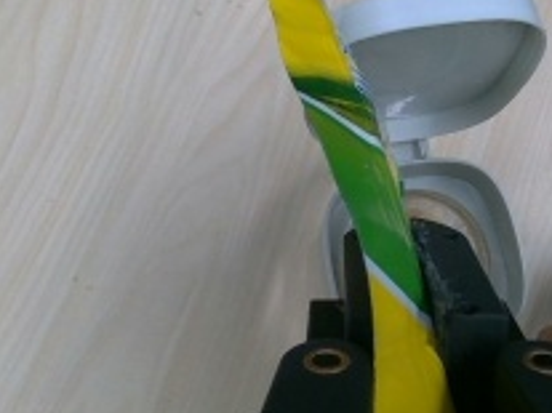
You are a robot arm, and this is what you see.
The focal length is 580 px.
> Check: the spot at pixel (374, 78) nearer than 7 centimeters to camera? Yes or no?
No
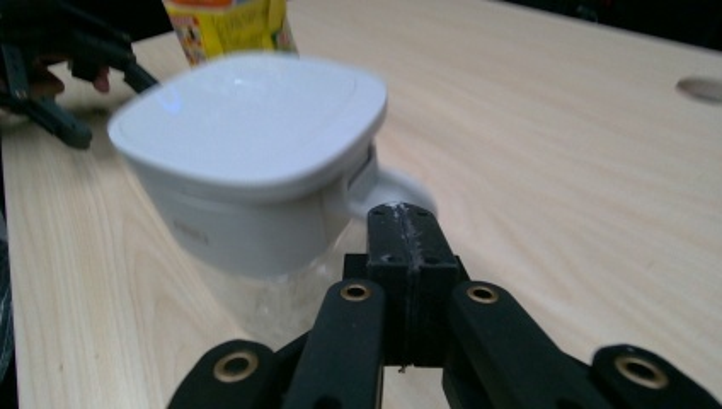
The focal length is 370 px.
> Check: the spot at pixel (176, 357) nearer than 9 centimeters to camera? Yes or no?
No
